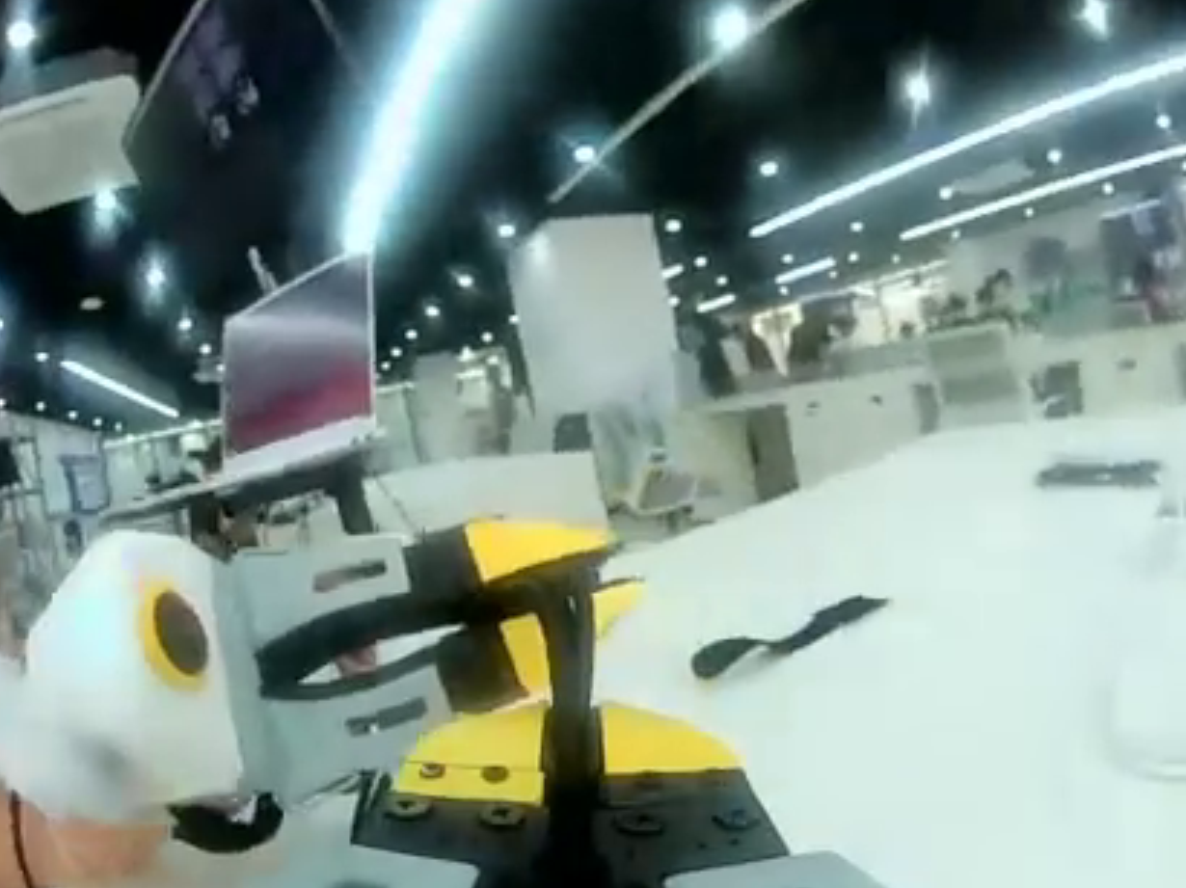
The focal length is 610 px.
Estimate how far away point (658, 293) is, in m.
4.688
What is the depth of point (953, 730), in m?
0.199
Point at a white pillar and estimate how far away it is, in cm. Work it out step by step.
Pixel: (597, 322)
Edge pixels: (520, 329), (669, 308)
Size in the image = sqrt((669 - 520)^2 + (329 - 308)^2) = 150 px
Actual size ≈ 118.9 cm
Depth = focal length * actual size / size in the image = 610 * 118.9 / 150 = 483.5 cm
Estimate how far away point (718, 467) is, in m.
3.677
